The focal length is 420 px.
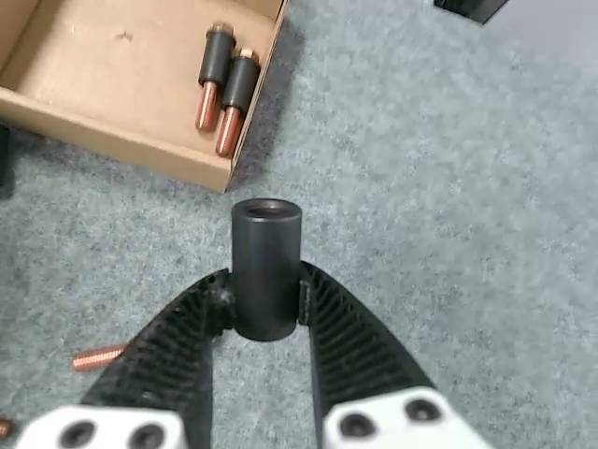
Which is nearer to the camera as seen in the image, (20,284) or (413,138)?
(20,284)

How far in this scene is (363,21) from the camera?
326 mm

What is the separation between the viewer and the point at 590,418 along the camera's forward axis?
289 millimetres

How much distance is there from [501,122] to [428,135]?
6.5cm

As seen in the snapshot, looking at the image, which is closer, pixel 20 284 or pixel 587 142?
pixel 20 284

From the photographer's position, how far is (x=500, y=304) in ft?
0.965

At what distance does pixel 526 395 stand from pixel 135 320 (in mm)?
254

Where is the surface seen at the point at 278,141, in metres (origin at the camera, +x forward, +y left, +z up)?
(0.289, 0.010, 0.052)

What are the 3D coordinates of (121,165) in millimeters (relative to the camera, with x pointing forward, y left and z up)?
(264, 106, 32)

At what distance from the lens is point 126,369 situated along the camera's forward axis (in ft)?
0.290

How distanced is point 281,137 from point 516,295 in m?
0.197

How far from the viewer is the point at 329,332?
0.105 m

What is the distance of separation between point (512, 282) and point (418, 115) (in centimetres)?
13.7

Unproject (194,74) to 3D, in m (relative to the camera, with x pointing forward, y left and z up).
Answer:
(0.291, 0.067, 0.097)

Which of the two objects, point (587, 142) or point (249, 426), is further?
point (587, 142)

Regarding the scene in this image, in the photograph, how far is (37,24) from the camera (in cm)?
27.4

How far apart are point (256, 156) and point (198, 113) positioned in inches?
1.83

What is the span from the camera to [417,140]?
0.312 meters

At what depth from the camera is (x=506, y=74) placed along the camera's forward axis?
34.4 cm

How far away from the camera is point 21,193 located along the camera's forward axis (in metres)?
0.247

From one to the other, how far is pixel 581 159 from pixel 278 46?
0.255 metres
